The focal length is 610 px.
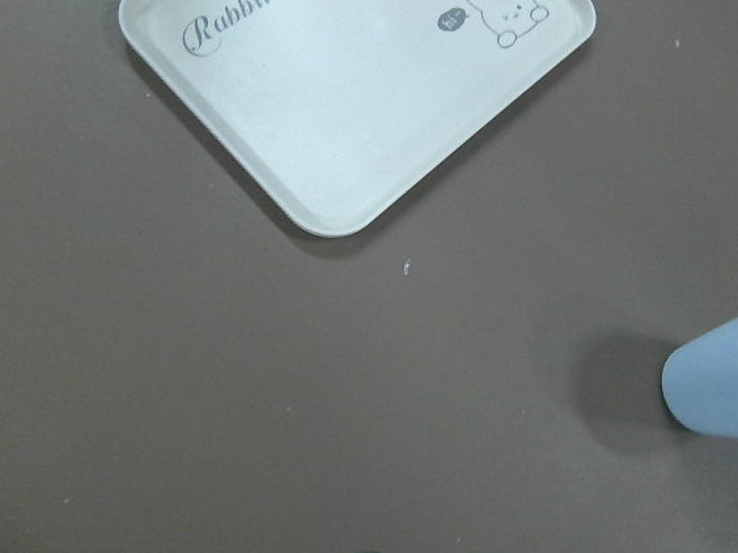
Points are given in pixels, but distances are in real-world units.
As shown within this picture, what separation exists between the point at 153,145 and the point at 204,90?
0.050m

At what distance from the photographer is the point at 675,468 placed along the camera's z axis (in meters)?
0.383

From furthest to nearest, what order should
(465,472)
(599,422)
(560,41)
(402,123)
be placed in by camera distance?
1. (560,41)
2. (402,123)
3. (599,422)
4. (465,472)

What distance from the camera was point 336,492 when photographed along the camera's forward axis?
34.0 cm

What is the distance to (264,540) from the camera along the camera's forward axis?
1.069 feet

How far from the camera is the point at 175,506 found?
323mm

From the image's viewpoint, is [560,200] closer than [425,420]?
No

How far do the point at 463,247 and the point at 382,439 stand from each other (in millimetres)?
135

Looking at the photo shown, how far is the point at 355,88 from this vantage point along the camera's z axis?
0.419 metres

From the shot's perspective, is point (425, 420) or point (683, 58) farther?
point (683, 58)

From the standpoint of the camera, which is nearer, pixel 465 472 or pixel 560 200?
pixel 465 472

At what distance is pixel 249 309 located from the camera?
0.361 meters

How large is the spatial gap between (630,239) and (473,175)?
0.400 feet

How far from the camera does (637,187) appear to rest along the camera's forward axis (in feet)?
1.454

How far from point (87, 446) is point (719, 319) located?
0.410 meters

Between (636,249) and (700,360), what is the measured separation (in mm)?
100

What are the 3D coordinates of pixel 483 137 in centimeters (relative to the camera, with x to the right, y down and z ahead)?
(8.1, -9.9, 43.0)

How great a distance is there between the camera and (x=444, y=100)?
1.415 feet

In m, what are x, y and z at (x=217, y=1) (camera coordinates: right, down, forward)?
(-0.104, -0.189, 0.417)

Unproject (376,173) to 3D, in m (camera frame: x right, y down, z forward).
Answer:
(0.005, -0.069, 0.403)

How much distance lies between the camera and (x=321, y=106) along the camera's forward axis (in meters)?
0.410

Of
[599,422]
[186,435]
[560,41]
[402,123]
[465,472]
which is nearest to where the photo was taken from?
[186,435]

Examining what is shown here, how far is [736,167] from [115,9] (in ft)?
1.536
